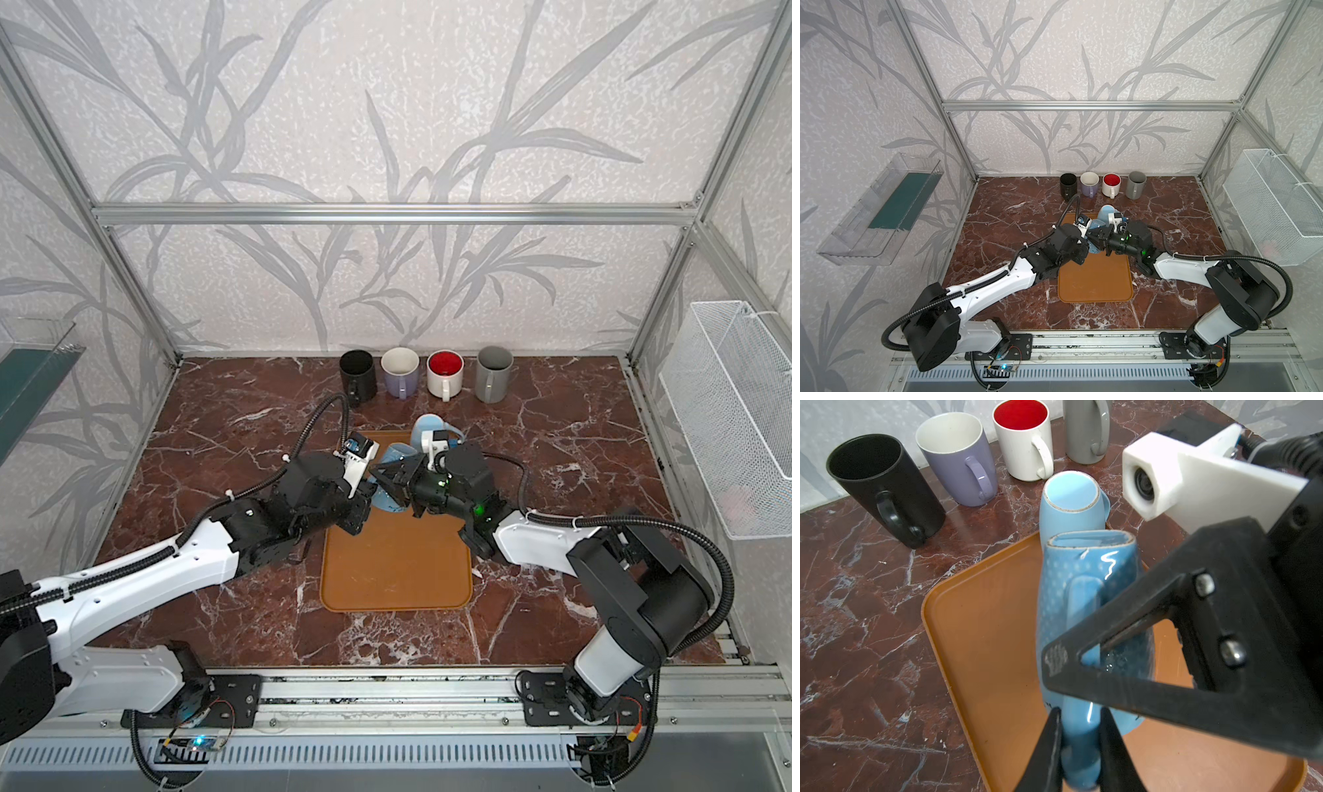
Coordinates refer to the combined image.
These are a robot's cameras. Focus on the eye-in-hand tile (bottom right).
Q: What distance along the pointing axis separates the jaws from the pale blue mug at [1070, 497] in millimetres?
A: 177 millimeters
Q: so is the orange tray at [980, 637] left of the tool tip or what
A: Yep
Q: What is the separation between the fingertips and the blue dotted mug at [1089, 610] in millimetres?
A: 46 millimeters
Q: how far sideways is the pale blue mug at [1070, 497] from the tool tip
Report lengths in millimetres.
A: 9 millimeters left
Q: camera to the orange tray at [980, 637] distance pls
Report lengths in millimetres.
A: 263 millimeters
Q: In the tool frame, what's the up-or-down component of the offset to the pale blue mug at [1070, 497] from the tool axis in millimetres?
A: 70 millimeters up
